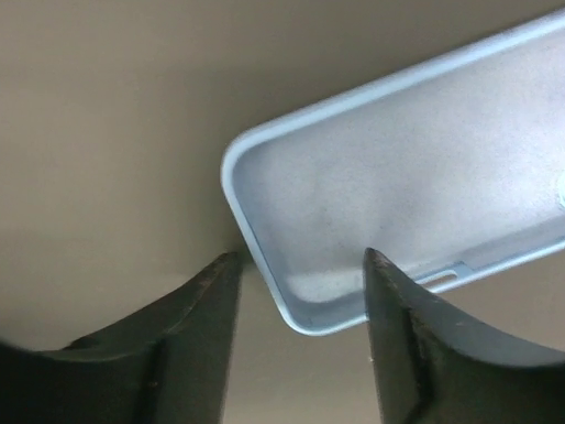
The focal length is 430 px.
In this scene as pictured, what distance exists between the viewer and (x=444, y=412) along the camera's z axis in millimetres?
63

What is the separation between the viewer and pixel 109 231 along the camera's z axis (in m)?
0.14

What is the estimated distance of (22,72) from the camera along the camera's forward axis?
12.2 cm

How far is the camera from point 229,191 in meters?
0.13

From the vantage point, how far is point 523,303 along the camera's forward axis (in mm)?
169

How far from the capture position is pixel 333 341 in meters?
0.17

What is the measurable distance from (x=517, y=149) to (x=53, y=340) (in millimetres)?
175

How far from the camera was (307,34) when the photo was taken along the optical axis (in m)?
0.12

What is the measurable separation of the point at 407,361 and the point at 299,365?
0.311 ft

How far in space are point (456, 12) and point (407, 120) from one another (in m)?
0.03

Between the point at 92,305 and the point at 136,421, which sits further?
the point at 92,305

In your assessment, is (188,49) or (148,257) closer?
(188,49)

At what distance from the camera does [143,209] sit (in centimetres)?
14.1

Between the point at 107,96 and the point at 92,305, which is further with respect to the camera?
the point at 92,305

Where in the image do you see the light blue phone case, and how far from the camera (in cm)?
(434,161), 13.5 cm

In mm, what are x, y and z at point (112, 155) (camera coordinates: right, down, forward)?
(-52, -17, 133)

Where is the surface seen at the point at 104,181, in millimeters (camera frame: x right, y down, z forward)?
(-56, -10, 136)

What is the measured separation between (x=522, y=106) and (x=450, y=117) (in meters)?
0.02
